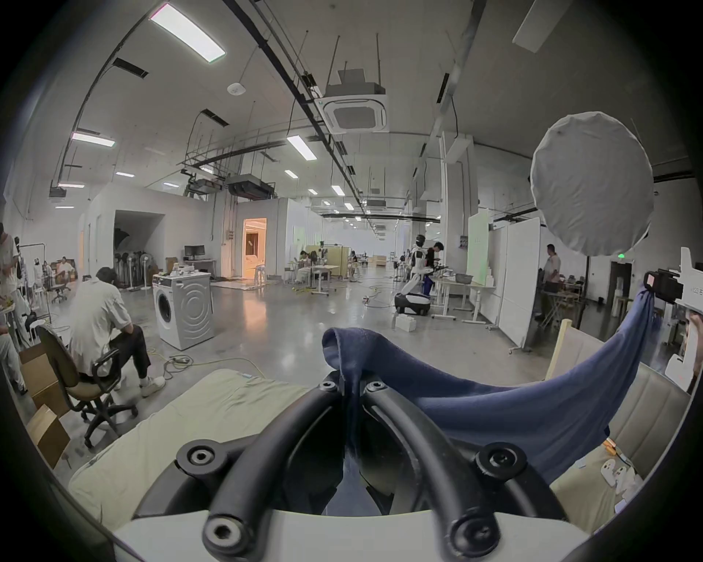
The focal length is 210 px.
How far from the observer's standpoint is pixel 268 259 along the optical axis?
6656mm

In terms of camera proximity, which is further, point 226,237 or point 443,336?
point 226,237

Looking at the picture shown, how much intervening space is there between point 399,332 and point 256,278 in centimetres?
478.6

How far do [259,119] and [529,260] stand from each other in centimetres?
701.2

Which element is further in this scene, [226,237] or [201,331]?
[226,237]

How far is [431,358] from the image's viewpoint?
2.192 m

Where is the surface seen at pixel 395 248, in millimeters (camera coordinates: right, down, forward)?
(1539, -1159, 7176)

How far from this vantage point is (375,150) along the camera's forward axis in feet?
20.846

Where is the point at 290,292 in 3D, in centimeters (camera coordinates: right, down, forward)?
(-162.2, 29.4, 539.1)

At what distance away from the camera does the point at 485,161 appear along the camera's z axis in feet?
16.777

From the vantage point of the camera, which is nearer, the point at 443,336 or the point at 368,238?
the point at 443,336

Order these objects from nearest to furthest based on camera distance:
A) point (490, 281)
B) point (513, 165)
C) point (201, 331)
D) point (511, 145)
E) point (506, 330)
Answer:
point (201, 331)
point (506, 330)
point (490, 281)
point (511, 145)
point (513, 165)

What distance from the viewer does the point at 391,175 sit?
7177 mm

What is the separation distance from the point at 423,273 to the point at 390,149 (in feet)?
16.654

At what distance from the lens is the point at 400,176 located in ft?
23.435

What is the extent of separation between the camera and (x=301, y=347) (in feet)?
7.908

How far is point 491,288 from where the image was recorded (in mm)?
3195

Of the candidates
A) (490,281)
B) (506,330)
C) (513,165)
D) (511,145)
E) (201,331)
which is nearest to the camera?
(201,331)

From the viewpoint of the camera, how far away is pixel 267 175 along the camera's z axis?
6388mm

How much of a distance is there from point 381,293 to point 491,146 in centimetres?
603.9

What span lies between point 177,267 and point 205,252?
17.433 ft

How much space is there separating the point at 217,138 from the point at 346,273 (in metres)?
6.559

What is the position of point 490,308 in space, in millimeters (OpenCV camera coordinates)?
(2560, 490, 3304)
